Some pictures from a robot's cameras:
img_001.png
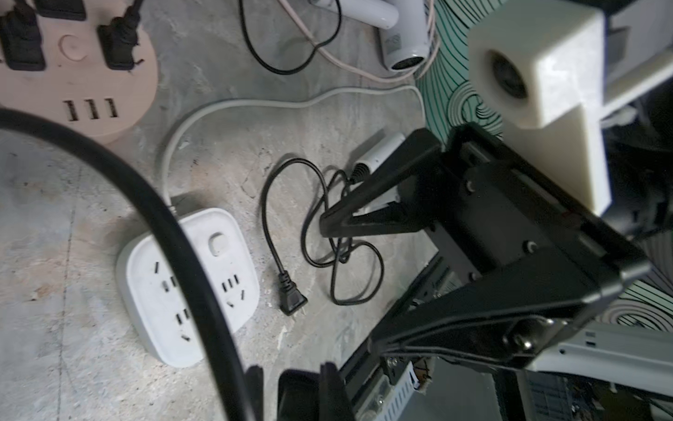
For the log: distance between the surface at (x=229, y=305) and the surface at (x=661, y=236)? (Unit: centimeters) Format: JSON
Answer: {"estimate_cm": 27.0}
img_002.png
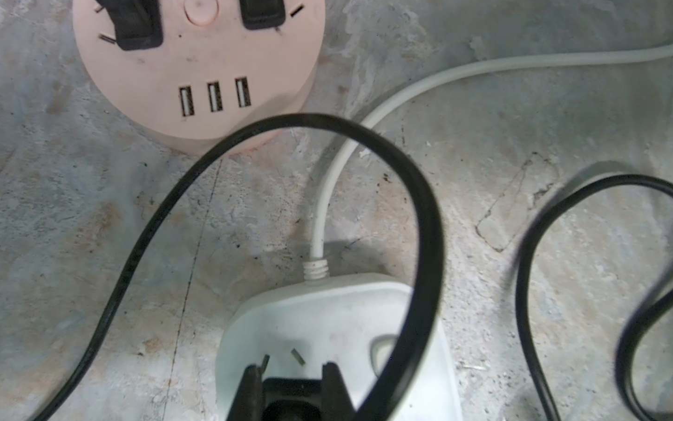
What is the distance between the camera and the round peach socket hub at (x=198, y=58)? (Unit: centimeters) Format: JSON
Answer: {"estimate_cm": 12.4}
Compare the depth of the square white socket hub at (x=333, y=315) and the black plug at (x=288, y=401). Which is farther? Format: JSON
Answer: {"estimate": "square white socket hub"}
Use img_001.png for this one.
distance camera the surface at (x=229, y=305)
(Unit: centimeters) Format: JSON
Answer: {"estimate_cm": 24.9}
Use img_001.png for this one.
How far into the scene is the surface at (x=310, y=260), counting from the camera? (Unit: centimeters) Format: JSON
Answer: {"estimate_cm": 36.5}
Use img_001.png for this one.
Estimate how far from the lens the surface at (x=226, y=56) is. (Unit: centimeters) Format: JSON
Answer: {"estimate_cm": 30.3}
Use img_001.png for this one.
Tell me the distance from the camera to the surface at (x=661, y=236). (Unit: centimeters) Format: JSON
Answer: {"estimate_cm": 19.2}
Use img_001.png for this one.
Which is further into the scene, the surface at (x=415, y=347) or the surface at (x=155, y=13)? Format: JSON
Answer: {"estimate": "surface at (x=155, y=13)"}
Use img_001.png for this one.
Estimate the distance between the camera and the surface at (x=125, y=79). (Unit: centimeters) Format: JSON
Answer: {"estimate_cm": 19.9}
